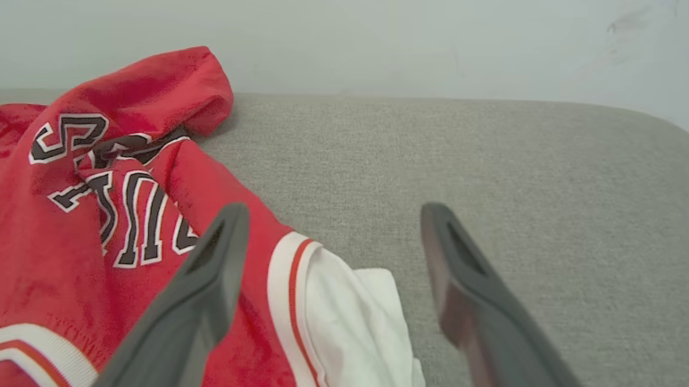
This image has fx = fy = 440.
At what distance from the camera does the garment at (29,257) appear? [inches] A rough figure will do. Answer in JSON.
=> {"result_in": 8}
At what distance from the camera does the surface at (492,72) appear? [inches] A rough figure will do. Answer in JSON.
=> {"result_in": 23}
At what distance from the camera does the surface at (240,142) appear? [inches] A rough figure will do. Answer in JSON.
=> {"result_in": 13}
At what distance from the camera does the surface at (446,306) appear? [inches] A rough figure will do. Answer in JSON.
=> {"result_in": 3}
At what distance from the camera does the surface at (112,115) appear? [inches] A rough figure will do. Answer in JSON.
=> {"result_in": 11}
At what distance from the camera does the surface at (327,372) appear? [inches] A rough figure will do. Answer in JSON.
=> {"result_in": 7}
